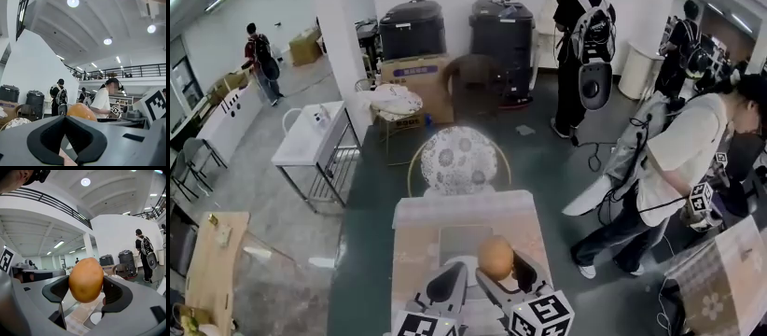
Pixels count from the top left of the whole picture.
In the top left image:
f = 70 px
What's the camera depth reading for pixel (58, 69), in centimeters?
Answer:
297
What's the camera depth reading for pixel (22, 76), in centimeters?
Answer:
166
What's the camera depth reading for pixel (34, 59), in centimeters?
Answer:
201
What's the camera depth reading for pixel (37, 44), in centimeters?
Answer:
210
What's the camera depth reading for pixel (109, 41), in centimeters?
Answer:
380
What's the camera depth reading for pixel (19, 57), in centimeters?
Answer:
156
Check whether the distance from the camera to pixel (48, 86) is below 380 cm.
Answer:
Yes
